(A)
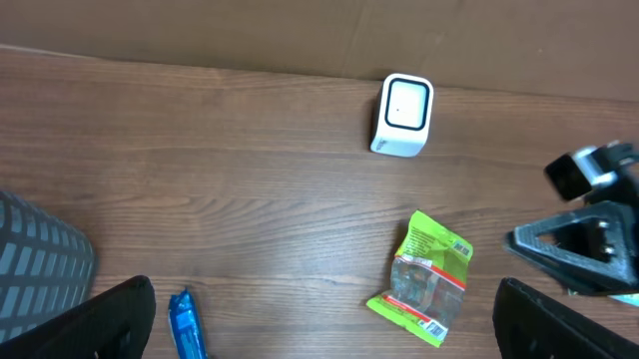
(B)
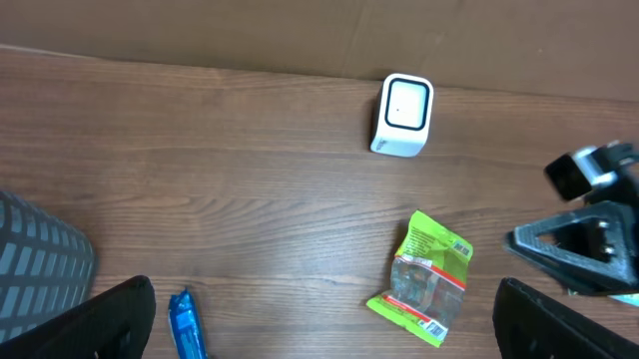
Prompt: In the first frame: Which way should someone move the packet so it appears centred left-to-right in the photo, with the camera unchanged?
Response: Left

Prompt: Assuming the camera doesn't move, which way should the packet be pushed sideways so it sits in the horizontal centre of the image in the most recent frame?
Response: Left

